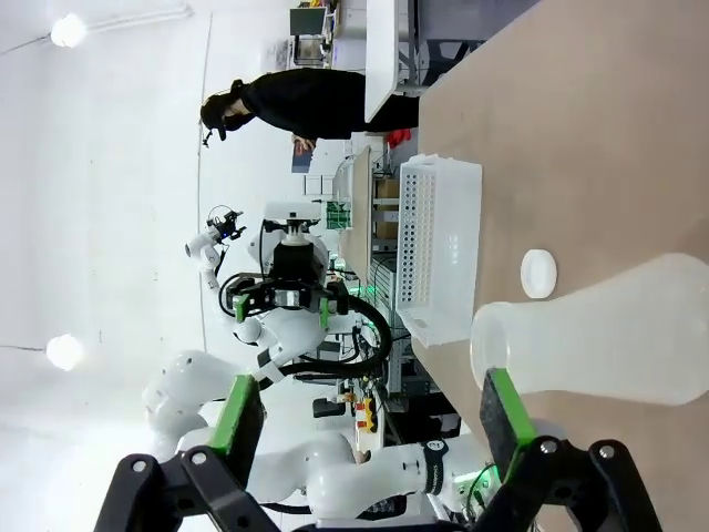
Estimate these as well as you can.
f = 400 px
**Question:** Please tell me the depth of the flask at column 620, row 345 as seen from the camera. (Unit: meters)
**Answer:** 0.173 m.

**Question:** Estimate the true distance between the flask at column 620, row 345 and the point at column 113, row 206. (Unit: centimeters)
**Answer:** 480.2 cm.

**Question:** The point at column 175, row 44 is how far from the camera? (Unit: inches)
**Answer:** 140.4 in.

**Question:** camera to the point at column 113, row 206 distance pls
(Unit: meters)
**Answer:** 3.917 m.

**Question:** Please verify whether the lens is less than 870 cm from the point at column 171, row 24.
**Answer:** Yep.

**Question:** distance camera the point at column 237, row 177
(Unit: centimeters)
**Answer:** 404.1 cm.

